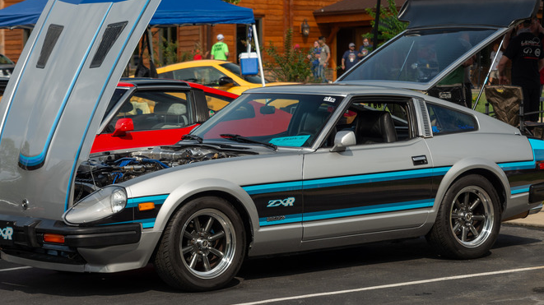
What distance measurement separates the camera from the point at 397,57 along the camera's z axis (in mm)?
11194

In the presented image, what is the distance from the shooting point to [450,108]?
8.07m

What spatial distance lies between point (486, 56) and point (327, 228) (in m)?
12.2

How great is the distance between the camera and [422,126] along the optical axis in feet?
25.3

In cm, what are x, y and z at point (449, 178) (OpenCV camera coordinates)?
(150, 22, 763)

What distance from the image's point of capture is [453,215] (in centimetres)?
777

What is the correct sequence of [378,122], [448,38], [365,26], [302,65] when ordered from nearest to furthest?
1. [378,122]
2. [448,38]
3. [302,65]
4. [365,26]

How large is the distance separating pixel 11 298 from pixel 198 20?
1018cm

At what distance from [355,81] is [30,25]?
8165 mm

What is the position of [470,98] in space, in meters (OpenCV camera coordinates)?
(2.50, -0.68, 11.42)

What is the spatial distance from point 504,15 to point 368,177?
184 inches

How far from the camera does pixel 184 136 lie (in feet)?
26.0

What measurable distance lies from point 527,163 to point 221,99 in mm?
4130

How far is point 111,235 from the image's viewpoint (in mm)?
6130

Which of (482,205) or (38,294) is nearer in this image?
(38,294)

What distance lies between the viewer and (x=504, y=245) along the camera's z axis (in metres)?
8.60

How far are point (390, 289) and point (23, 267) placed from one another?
322 cm

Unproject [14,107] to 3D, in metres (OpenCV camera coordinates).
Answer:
(-2.03, -0.36, 7.17)

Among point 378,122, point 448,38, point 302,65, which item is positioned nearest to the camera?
point 378,122

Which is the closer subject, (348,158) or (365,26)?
(348,158)

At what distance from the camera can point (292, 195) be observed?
6.85 meters

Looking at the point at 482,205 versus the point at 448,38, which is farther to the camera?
the point at 448,38

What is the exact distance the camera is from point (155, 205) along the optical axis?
247 inches
